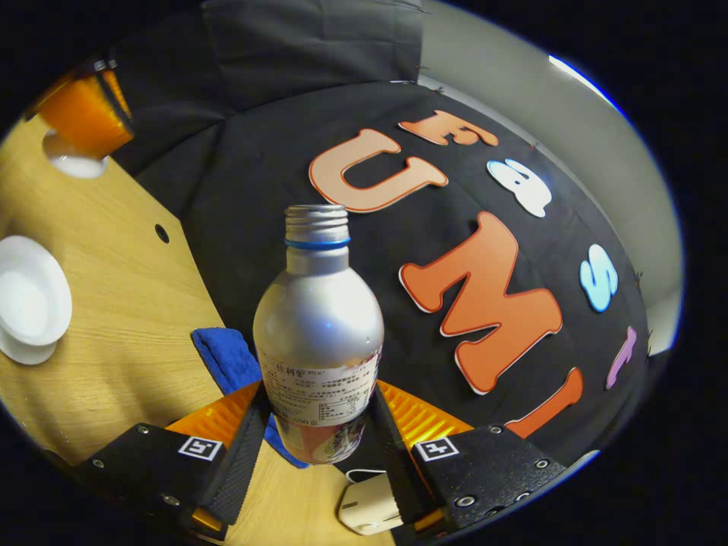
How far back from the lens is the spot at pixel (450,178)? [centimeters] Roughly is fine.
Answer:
It's about 53 cm away.
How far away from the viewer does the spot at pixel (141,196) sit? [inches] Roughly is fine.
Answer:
It's 13 in away.
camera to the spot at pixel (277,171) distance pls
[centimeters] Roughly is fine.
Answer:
That's 49 cm.
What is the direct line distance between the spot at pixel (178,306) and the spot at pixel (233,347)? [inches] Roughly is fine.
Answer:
About 5 in, straight-line.
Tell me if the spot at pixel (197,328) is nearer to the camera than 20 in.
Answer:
yes
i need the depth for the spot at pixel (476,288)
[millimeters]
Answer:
Approximately 430 mm.
